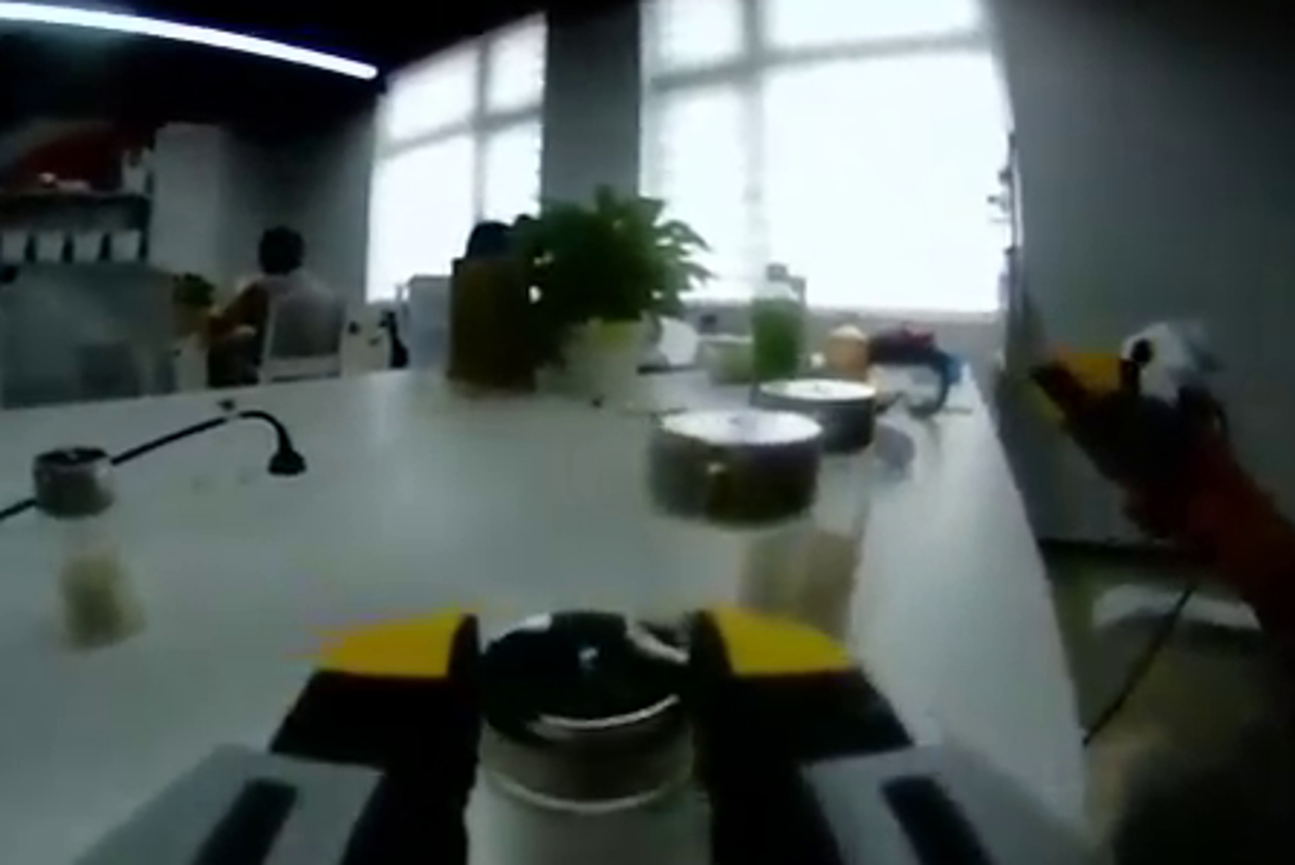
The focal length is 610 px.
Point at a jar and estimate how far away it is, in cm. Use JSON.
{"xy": [102, 611], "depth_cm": 19.5}
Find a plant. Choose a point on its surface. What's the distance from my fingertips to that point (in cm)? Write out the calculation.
Where the fingertips would meet: at (579, 584), depth ≈ 12.4 cm
Plant: at (611, 258), depth ≈ 103.4 cm
Ahead = object depth - fingertip depth = 103.4 - 12.4 = 91.0 cm
Right of the fingertips ≈ 3.8 cm
Down from the fingertips ≈ -20.9 cm
Total distance = sqrt(ahead^2 + right^2 + down^2) = sqrt(91.0^2 + 3.8^2 + (-20.9)^2) = 93.4 cm
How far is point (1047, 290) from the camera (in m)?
1.82
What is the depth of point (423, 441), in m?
0.67
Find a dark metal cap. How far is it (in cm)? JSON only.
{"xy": [726, 467], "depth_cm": 16.3}
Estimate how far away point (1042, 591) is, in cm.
26.2
